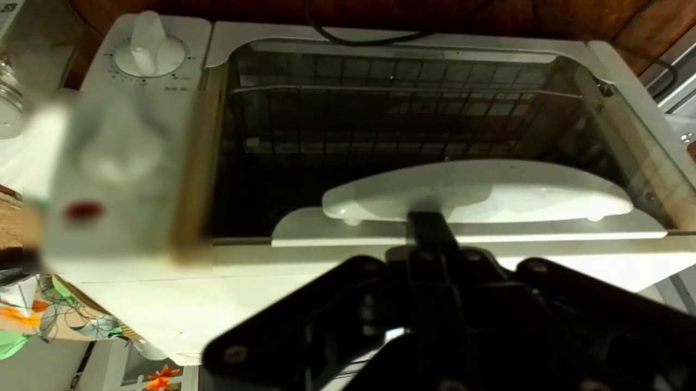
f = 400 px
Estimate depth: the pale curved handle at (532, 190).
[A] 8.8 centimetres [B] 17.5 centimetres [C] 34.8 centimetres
[B] 17.5 centimetres
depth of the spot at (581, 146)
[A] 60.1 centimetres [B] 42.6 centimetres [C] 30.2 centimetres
[C] 30.2 centimetres
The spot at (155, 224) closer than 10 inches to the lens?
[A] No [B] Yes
[B] Yes
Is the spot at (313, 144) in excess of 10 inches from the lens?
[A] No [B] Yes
[B] Yes
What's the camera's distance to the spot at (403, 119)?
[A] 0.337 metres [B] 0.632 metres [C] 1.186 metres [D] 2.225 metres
[A] 0.337 metres
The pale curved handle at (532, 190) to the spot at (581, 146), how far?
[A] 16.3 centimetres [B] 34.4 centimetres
[A] 16.3 centimetres
